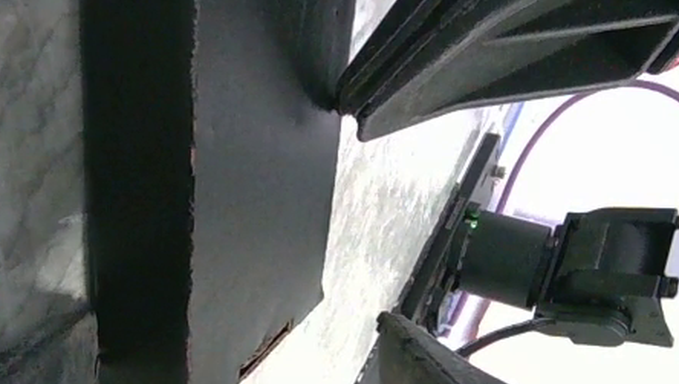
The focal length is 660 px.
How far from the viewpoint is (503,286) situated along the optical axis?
477 mm

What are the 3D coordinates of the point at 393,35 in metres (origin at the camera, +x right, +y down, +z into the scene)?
(0.012, -0.037, 0.165)

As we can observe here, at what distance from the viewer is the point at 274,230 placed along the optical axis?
0.535 feet

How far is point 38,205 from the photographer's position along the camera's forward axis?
4.91 inches

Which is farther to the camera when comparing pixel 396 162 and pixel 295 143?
pixel 396 162

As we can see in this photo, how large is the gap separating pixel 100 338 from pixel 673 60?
0.542ft

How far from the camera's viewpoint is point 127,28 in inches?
4.71

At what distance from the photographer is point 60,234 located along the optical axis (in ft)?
0.43

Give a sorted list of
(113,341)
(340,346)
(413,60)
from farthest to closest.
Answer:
(340,346)
(413,60)
(113,341)

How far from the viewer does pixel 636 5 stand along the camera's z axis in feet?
0.56

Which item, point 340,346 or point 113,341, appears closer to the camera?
point 113,341

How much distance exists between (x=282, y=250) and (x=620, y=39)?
105mm

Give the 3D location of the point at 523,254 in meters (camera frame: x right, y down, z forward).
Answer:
(0.125, 0.044, 0.471)

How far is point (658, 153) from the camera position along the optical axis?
726mm

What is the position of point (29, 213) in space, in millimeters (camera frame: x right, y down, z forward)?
(-61, 4, 123)

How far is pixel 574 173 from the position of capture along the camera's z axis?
778mm

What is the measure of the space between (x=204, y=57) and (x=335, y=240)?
0.578 ft

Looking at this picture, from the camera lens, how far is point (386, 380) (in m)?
0.14

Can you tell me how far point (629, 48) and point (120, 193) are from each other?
13.7cm

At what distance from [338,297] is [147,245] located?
0.609ft

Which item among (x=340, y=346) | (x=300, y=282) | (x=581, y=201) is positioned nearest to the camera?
(x=300, y=282)

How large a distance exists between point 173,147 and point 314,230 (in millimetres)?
74

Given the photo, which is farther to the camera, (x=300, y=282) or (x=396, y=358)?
(x=300, y=282)
